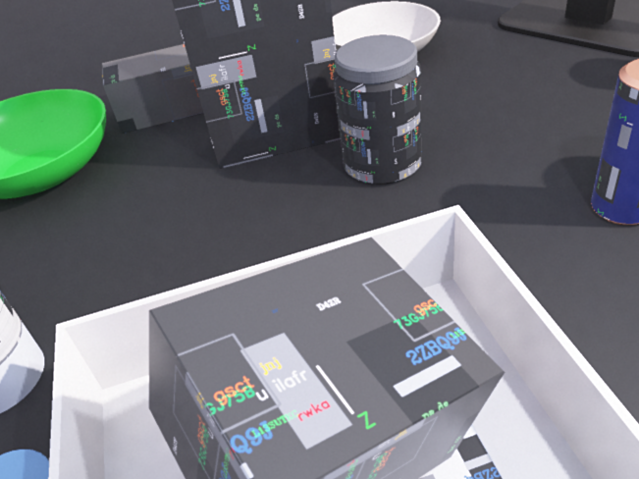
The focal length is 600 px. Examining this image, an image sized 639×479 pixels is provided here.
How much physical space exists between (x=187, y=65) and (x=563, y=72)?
18.14 inches

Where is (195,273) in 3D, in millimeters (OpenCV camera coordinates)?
(-112, 31, 545)

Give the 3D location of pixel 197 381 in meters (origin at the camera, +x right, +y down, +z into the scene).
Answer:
(-0.055, 0.064, 0.270)

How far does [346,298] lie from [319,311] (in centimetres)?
1.9

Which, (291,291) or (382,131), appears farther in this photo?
(382,131)

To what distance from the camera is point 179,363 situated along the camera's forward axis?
10.92 inches

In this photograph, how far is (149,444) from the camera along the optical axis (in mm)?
415

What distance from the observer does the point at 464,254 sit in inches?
17.95

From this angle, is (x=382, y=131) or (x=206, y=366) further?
(x=382, y=131)

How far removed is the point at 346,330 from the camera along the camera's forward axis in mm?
309

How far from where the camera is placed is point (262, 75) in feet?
2.009

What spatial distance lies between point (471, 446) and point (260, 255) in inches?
10.29

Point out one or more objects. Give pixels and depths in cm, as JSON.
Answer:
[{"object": "jar", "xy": [379, 108], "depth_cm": 54.7}, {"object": "box", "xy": [315, 376], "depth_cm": 28.3}]

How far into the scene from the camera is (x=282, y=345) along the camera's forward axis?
0.964 feet

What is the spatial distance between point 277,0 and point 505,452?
43.8 centimetres

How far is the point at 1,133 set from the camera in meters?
0.743

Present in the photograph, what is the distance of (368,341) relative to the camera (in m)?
0.306
